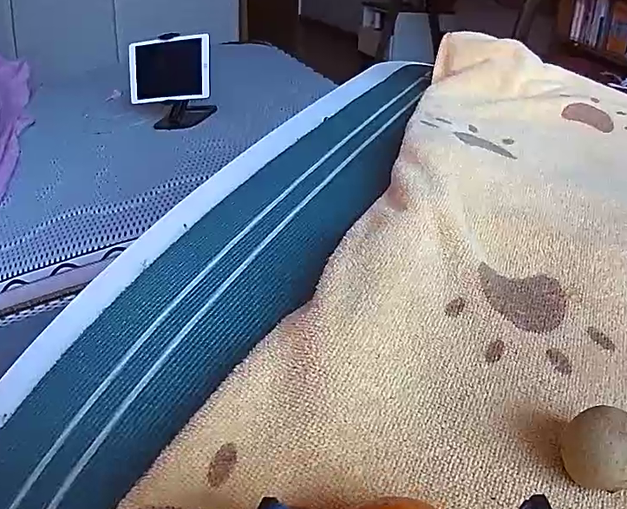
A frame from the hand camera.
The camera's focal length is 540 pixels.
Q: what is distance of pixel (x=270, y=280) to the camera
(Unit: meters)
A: 0.232
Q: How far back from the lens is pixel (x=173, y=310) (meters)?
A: 0.218
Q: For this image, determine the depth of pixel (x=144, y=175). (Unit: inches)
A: 43.0
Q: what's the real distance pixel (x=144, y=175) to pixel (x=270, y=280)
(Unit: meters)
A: 0.945
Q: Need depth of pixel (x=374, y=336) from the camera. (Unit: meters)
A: 0.178
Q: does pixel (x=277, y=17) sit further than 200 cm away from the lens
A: yes
